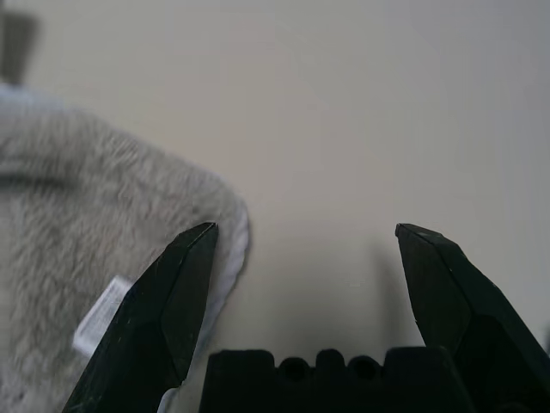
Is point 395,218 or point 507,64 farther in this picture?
point 507,64

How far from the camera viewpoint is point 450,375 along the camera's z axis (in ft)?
0.20

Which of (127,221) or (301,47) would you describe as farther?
(301,47)

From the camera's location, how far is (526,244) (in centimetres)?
18.5

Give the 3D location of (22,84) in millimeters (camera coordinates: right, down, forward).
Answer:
(-102, -50, 138)

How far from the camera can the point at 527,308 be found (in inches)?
6.63

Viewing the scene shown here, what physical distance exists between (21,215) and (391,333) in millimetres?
149

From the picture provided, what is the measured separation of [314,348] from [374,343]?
0.088 feet

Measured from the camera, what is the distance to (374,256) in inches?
6.08

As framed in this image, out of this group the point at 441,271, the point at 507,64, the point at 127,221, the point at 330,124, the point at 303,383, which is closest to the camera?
the point at 303,383

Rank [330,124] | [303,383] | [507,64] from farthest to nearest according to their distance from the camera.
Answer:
[507,64]
[330,124]
[303,383]

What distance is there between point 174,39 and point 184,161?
6.9 centimetres

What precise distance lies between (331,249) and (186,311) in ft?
0.26

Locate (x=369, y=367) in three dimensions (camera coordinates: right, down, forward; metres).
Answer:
(0.018, 0.030, 0.063)

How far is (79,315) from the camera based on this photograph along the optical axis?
116mm

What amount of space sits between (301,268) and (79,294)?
8.3 cm

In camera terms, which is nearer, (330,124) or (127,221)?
(127,221)

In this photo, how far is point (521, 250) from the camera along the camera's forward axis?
0.598 feet

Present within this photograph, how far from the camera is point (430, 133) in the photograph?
19.6 centimetres

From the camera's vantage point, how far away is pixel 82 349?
110 millimetres

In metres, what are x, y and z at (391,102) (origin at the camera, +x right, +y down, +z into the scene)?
(0.070, -0.060, 0.196)

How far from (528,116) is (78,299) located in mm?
284

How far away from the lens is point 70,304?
115 millimetres
